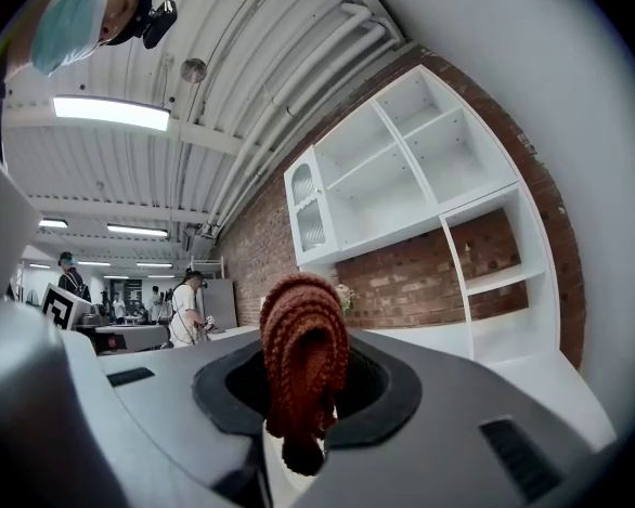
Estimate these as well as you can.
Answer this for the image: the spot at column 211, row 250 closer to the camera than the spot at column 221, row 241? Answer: no
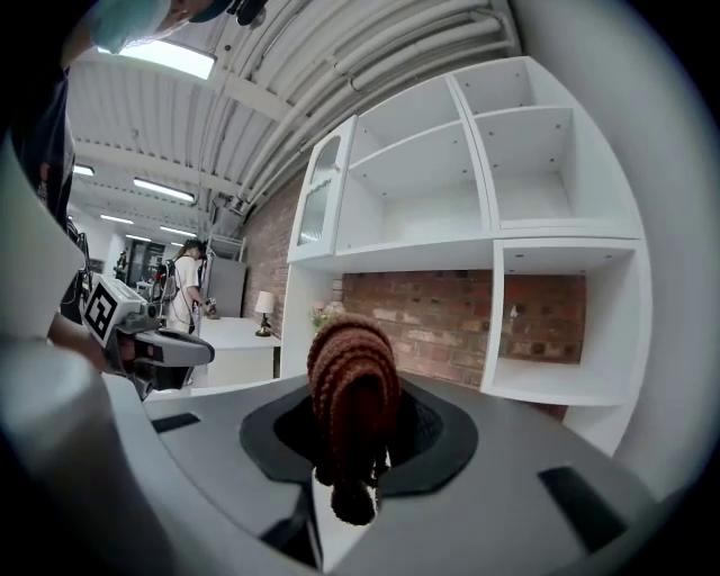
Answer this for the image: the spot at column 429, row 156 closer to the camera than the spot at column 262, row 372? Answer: yes
